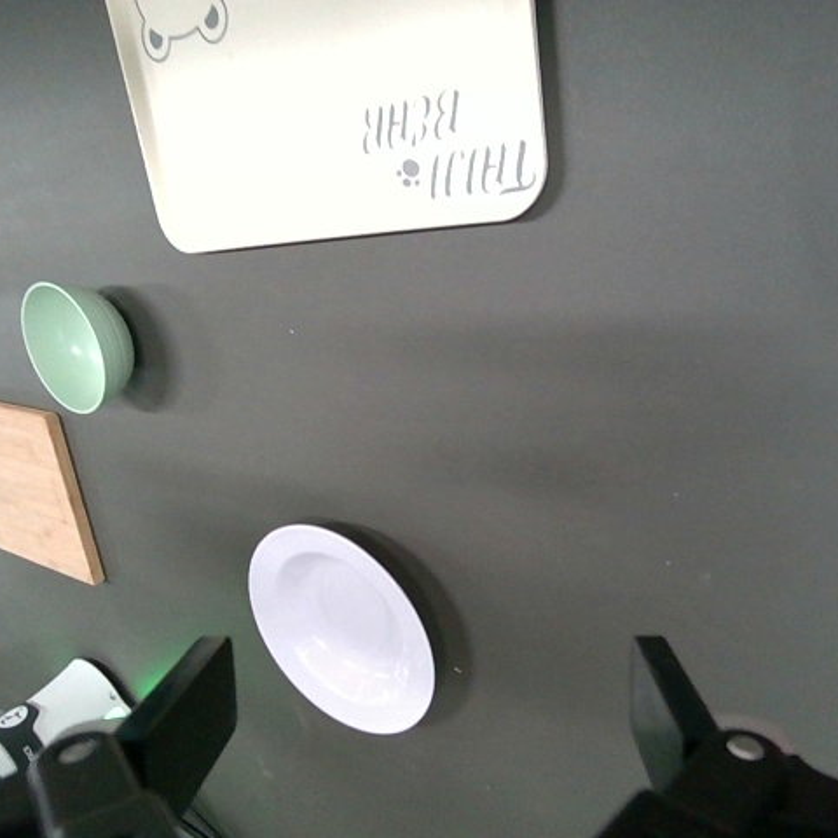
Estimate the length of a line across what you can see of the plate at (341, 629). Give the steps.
Real size: about 21.8 cm
Edge pixels: (272, 533), (411, 727)
Apparent size = sqrt((411 - 272)^2 + (727 - 533)^2) = 239 px
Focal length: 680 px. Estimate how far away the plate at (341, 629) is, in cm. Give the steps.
Distance from the camera = focal length * real size / apparent size = 680 * 21.8 / 239 = 62.0 cm
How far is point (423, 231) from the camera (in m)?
0.483
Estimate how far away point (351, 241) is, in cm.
51.9
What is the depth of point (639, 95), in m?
0.383
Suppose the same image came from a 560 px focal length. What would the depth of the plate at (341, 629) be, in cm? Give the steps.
Distance from the camera = focal length * real size / apparent size = 560 * 21.8 / 239 = 51.1 cm
